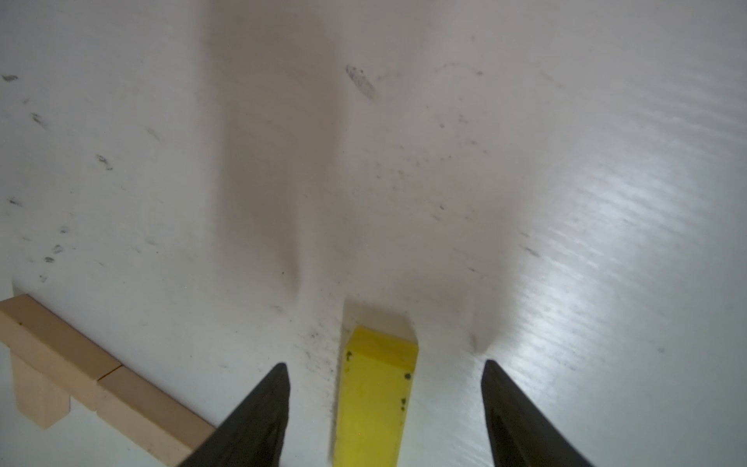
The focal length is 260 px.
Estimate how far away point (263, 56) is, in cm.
9.9
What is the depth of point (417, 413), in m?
0.121
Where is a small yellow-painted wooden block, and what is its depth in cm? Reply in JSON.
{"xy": [376, 404], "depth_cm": 10.5}
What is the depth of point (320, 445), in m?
0.142
